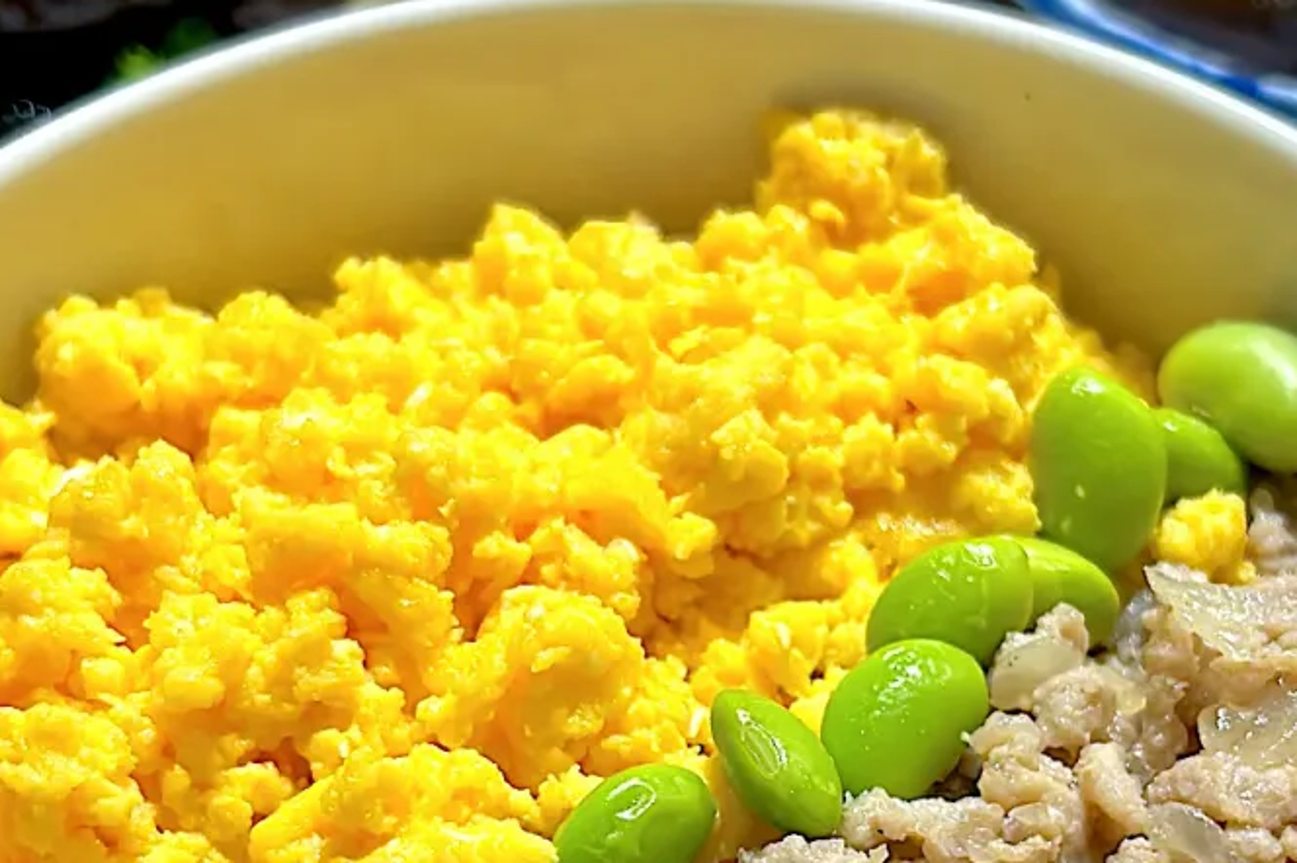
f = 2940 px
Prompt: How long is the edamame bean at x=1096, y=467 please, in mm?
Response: About 17 millimetres.

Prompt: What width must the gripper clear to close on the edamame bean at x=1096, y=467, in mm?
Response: 11 millimetres wide.

